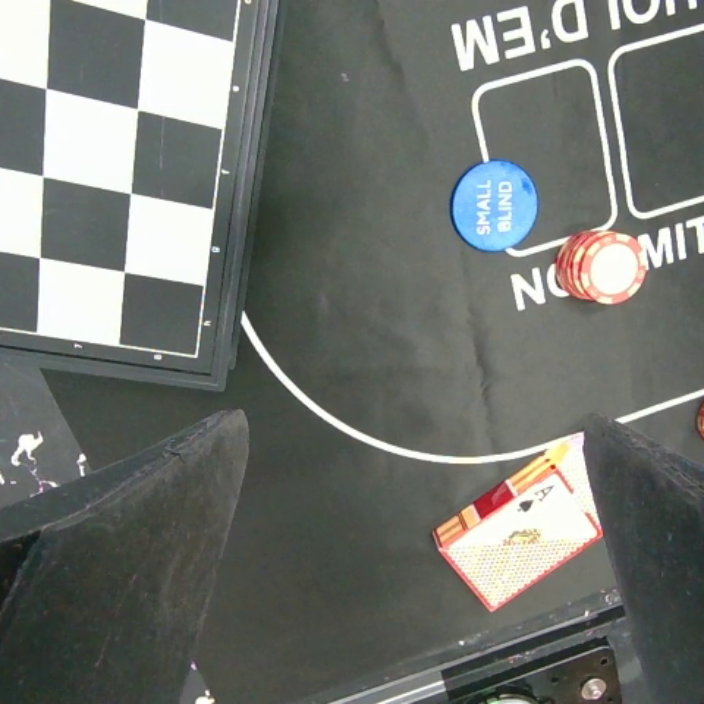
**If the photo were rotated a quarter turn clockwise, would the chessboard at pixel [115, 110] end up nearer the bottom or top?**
Top.

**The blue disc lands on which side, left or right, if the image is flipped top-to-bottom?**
Right.

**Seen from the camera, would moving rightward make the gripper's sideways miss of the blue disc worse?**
No.

